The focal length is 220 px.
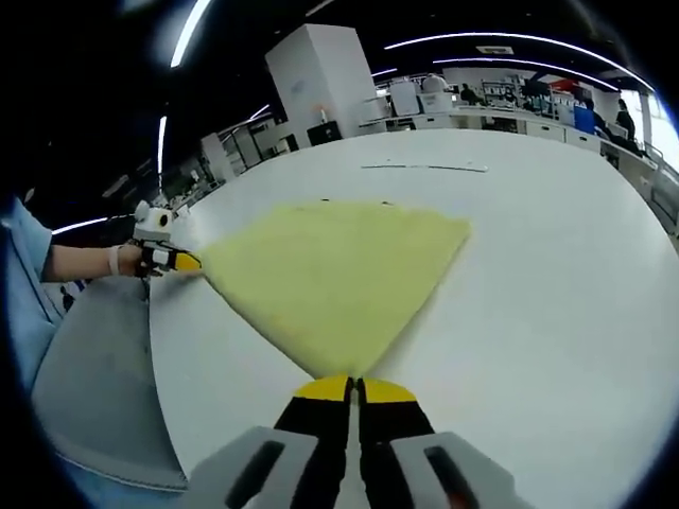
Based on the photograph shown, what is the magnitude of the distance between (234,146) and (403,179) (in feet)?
21.728

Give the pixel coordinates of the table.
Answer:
[552, 265]

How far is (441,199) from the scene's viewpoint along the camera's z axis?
275 mm

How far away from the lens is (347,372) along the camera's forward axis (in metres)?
0.128

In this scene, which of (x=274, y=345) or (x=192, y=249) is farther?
(x=192, y=249)

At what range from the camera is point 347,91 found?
2198mm

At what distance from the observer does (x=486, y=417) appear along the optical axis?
0.086 meters

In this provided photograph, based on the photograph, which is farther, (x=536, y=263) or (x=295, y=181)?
(x=295, y=181)

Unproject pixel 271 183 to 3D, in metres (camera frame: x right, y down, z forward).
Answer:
(-0.271, -0.299, 0.684)

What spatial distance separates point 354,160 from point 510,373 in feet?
2.032

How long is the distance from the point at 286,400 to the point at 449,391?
10.3 centimetres

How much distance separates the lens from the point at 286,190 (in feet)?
1.744

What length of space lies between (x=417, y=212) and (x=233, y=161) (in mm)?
6655

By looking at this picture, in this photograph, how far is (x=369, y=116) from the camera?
2178mm

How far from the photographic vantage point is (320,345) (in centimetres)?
14.9

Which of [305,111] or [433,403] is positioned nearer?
[433,403]

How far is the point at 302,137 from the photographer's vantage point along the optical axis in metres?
2.803

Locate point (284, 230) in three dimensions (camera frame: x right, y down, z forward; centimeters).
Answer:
(-9.8, -6.1, 31.8)
